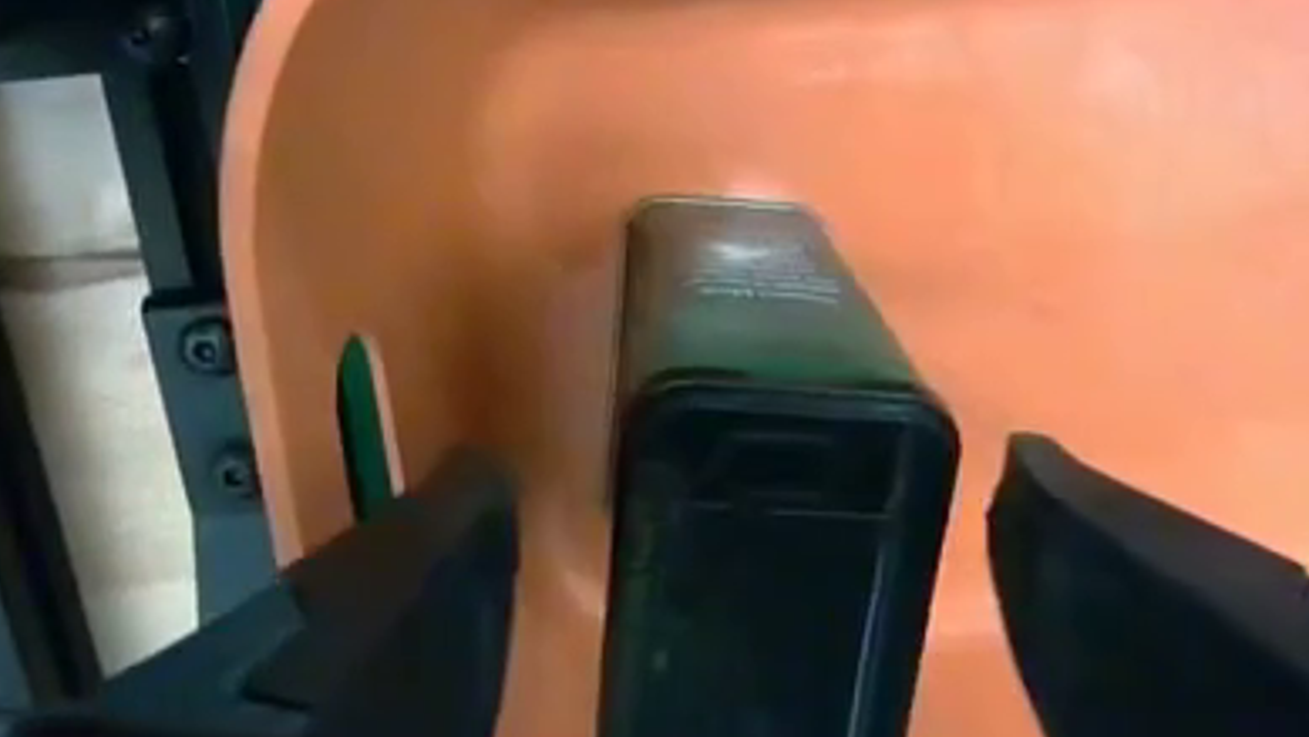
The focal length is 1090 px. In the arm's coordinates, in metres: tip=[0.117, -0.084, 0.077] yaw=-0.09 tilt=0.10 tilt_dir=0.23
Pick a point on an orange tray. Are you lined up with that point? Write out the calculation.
Orange tray: pixel (1226, 109)
Where the gripper would land: (750, 496)
Error right in the picture ≈ 0.087 m
Error up in the picture ≈ 0.028 m
Picture right, in the arm's axes = (cos(yaw), sin(yaw)) = (cos(-0.09), sin(-0.09)) = (0.996, -0.090)
Picture up, in the arm's axes = (-sin(yaw), cos(yaw)) = (0.090, 0.996)
Move = error right × picture right + error up × picture up = 0.087 × (0.996, -0.090) + 0.028 × (0.090, 0.996) = (0.089, 0.020) m
New position = tip + move = (0.117, -0.084) + (0.089, 0.020) = (0.206, -0.064) m
Length of the move = √(0.089² + 0.020²) = 0.091 m
Lined up (within 0.02 m)? 0.091 ≥ 0.02, so no
